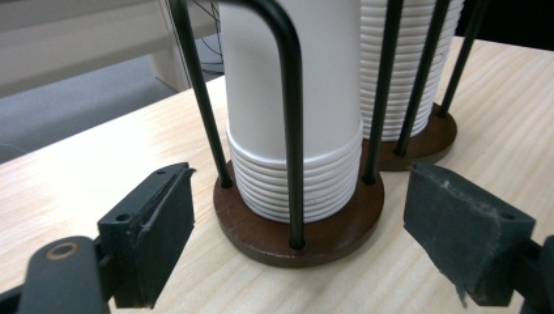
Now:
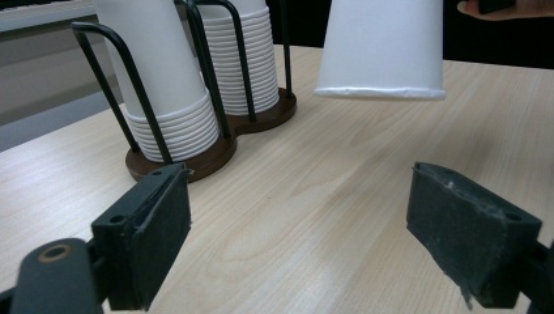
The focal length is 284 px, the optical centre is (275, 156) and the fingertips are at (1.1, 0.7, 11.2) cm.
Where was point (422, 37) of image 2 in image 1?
out of view
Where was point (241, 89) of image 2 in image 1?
[397, 105]
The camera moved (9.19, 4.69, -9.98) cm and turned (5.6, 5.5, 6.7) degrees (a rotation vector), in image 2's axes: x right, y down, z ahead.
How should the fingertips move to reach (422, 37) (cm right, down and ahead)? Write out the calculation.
Match in image 1: out of view, so can't triangulate
Depth ≈ 14.4 cm
Right of the camera = (x - centre x) * depth / focal length = (422 - 275) * 14.4 / 284 = 7.5 cm
Down from the camera = (y - centre y) * depth / focal length = (37 - 156) * 14.4 / 284 = -6.0 cm
From the fingertips = (right, down, depth) - fingertips = (7.5, -6.0, 14.4) - (1.1, 0.7, 11.2) = (6.4, -6.7, 3.2) cm
Between the fingers? no
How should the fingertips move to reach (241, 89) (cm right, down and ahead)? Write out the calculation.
Match in image 1: (397, 105)
Lens distortion: small
With the camera's turn undone = (397, 105) rotated by (-5.6, -5.5, -6.7) degrees = (360, 123)
Parallax in x = 360 - 241 = 119 px
Pixels from centre = 360 - 275 = 85 px
Depth = (focal length * move right - pixels from centre * move ahead) / parallax = (284 * 9.19 - 85 * (-9.98)) / 119 = (2609.96 - (-848.3)) / 119 = 3458.26 / 119 = 29.1 cm
Right of the camera = (x - centre x) * depth / focal length = (241 - 275) * 29.1 / 284 = -3.5 cm
Down from the camera = (y - centre y) * depth / focal length = (89 - 156) * 29.1 / 284 = -6.9 cm
From the fingertips = (right, down, depth) - fingertips = (-3.5, -6.9, 29.1) - (1.1, 0.7, 11.2) = (-4.6, -7.6, 17.9) cm
Between the fingers? no
